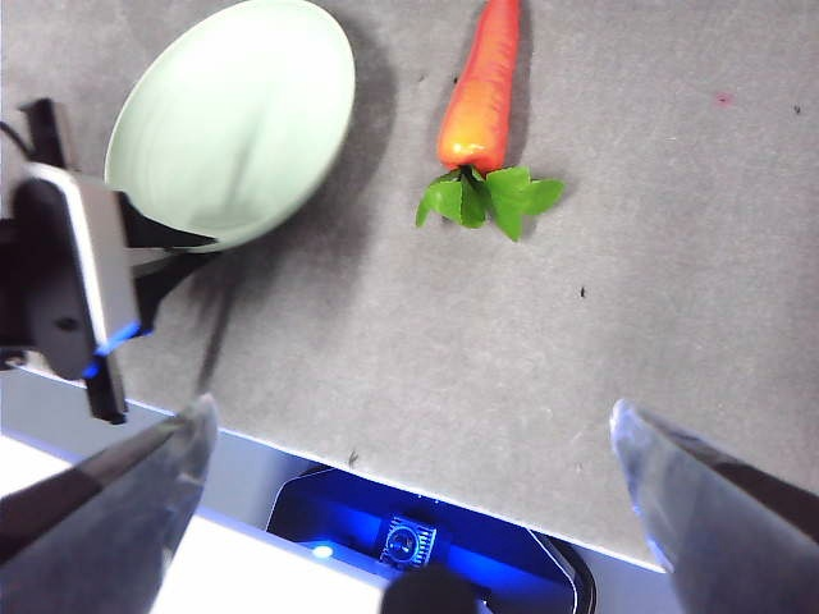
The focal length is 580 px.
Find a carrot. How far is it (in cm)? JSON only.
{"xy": [476, 120], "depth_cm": 32.4}
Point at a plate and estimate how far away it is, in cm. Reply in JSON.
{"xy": [232, 127], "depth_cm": 42.2}
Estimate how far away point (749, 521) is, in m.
0.090
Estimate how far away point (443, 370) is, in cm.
33.3
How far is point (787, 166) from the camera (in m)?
0.304
